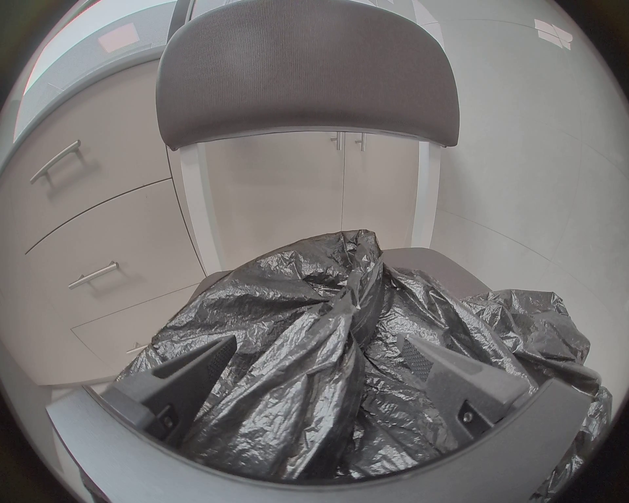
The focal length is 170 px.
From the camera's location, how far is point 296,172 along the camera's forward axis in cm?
34.5

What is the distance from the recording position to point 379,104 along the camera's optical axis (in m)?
0.14

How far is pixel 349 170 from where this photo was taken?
41.6 centimetres

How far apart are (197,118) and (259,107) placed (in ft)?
0.21

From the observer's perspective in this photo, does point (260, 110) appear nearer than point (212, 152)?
Yes

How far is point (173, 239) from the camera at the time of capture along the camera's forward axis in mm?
261

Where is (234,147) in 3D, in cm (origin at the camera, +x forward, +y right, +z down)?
(25.6, -14.5, -18.7)

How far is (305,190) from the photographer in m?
0.38

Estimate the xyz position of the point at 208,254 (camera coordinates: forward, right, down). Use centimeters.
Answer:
(20.3, -14.3, 0.4)

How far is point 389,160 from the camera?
18.49 inches

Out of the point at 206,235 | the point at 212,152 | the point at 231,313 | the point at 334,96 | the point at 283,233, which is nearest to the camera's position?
the point at 231,313

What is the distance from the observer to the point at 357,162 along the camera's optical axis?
416 mm

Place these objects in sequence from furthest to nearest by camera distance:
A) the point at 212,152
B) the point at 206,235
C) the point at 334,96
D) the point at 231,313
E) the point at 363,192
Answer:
the point at 363,192
the point at 212,152
the point at 206,235
the point at 334,96
the point at 231,313

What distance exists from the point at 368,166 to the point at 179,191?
462 millimetres

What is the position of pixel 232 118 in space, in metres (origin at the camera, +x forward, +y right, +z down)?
(0.132, -0.083, -0.135)

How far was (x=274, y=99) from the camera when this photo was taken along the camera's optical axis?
0.13 metres

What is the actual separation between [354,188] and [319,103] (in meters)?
0.33

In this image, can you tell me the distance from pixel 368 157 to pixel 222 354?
51.2cm

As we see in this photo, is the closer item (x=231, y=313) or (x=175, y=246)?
(x=231, y=313)

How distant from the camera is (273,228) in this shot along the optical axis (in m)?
0.37

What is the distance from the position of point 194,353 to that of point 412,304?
0.14m

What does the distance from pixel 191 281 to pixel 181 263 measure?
5.0cm

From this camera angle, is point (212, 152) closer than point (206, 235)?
No
